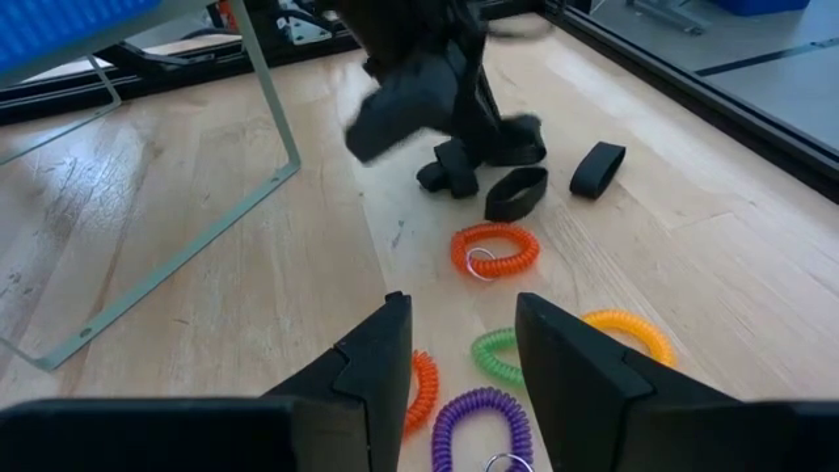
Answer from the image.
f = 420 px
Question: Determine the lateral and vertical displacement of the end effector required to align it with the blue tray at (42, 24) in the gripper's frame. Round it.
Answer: 0.18 m to the left, 0.08 m up

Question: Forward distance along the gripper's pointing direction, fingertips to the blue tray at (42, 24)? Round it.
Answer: 0.11 m

